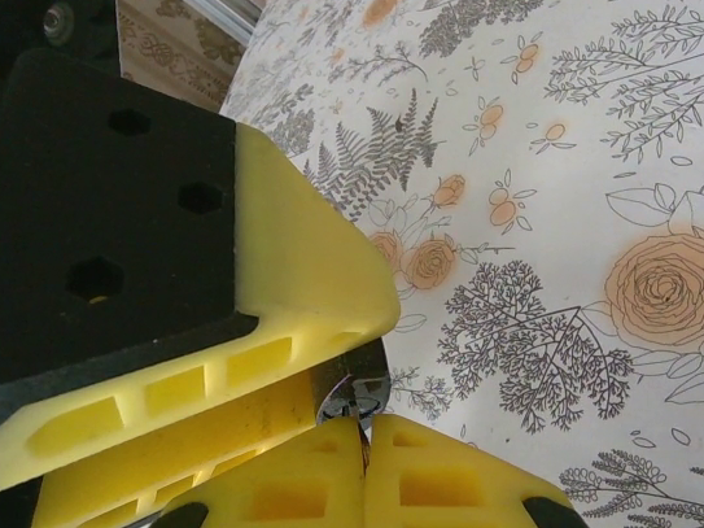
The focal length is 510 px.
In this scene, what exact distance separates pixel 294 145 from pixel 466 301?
0.793 ft

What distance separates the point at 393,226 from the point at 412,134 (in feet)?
0.202

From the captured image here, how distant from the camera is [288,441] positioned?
0.082 meters

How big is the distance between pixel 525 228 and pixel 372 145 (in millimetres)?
143

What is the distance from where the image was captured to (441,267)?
0.240 m

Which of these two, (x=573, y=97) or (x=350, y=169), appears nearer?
(x=573, y=97)

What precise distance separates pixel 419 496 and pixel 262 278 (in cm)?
3.8

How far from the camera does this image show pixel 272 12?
612mm

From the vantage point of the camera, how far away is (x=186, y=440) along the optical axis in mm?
94

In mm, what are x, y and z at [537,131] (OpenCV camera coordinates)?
(85, -61, 229)

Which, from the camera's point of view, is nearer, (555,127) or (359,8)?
(555,127)

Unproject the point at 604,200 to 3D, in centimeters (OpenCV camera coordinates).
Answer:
(9.7, -2.4, 19.1)

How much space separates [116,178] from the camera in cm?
6.4

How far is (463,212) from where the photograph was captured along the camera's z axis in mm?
244

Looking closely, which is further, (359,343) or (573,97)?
(573,97)

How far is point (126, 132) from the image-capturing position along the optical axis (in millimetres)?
74

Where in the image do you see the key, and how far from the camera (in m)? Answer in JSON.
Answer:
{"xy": [354, 398], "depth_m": 0.090}

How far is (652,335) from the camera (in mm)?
161
